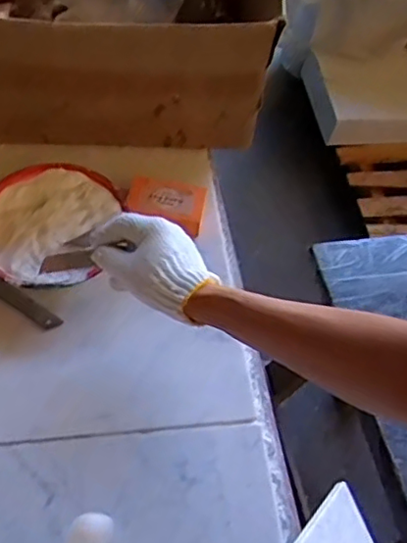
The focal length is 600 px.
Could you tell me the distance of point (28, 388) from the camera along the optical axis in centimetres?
60.7

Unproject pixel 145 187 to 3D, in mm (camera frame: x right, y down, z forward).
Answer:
(-68, -99, 704)

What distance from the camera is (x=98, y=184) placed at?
27.10 inches

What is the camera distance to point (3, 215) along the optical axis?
67.2cm

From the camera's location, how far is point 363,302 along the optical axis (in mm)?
886

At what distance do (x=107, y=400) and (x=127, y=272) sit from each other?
0.145m

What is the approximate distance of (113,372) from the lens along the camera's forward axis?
0.619m

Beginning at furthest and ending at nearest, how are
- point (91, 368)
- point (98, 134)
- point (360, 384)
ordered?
point (98, 134) → point (91, 368) → point (360, 384)

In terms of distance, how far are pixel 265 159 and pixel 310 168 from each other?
132mm

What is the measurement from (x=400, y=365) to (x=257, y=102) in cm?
40.0

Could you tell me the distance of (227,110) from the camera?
72.5 cm

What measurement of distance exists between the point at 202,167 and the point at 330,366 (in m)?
0.394

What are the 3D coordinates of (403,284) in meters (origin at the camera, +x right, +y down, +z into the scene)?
(0.289, 0.017, 0.894)

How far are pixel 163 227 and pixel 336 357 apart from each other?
19.4 cm

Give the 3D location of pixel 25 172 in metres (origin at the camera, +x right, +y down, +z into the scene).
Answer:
(-0.208, -0.115, 0.686)

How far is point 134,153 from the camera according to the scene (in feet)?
2.580

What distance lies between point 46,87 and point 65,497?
432 millimetres

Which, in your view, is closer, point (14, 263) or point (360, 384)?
point (360, 384)

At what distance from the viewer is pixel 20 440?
0.585m

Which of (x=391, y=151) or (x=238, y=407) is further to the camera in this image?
(x=391, y=151)

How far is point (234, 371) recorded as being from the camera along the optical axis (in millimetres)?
643

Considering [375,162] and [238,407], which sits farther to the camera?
[375,162]

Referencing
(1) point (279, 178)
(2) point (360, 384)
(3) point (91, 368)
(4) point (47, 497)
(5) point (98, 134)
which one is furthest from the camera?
(1) point (279, 178)
